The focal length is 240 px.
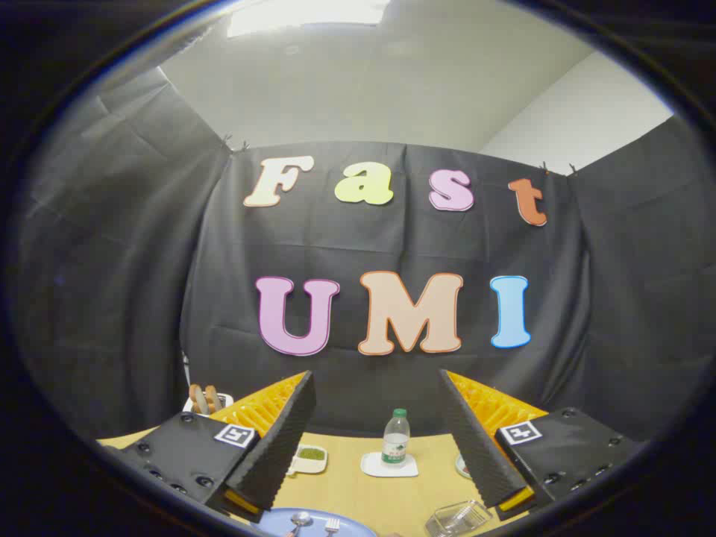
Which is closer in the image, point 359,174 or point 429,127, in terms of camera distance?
point 359,174

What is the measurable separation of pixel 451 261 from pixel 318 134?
2641mm

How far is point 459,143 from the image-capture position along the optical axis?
261.5cm

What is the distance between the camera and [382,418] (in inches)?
25.44

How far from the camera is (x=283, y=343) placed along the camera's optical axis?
0.73 meters

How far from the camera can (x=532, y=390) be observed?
0.60m

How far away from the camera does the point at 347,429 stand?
639 mm

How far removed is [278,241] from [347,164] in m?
0.49

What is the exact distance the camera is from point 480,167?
964 millimetres

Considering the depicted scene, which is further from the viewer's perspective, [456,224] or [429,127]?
[429,127]

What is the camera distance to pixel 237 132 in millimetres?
2292

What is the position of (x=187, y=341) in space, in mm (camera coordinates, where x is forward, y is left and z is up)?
(729, 664, -305)

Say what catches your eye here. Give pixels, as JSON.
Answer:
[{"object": "blue plate", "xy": [316, 524]}, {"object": "wire cutlery holder", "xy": [458, 516]}, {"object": "small water bottle", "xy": [395, 438]}]

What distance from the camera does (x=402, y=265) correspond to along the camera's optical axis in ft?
2.67

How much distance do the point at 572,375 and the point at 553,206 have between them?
0.88 metres

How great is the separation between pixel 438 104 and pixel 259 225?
8.501 feet

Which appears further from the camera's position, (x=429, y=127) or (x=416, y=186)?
(x=429, y=127)

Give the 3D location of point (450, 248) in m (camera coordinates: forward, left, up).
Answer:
(0.822, -0.325, 0.083)
